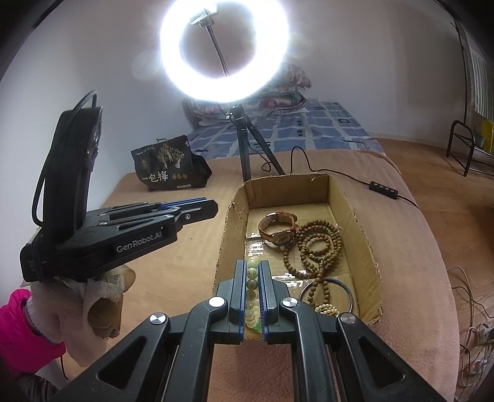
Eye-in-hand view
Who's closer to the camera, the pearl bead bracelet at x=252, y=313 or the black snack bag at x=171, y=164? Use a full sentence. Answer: Between the pearl bead bracelet at x=252, y=313 and the black snack bag at x=171, y=164, the lens is nearest to the pearl bead bracelet.
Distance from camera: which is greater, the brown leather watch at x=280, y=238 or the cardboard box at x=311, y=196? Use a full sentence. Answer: Between the cardboard box at x=311, y=196 and the brown leather watch at x=280, y=238, the one that lies farther from the camera is the cardboard box.
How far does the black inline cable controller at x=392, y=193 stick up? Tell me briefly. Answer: The black inline cable controller at x=392, y=193 stands 1.5cm high.
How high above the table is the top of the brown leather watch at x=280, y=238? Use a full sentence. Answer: The top of the brown leather watch at x=280, y=238 is 3.2cm above the table.
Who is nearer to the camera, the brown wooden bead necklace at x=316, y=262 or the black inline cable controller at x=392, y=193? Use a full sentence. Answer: Between the brown wooden bead necklace at x=316, y=262 and the black inline cable controller at x=392, y=193, the one more in the foreground is the brown wooden bead necklace.
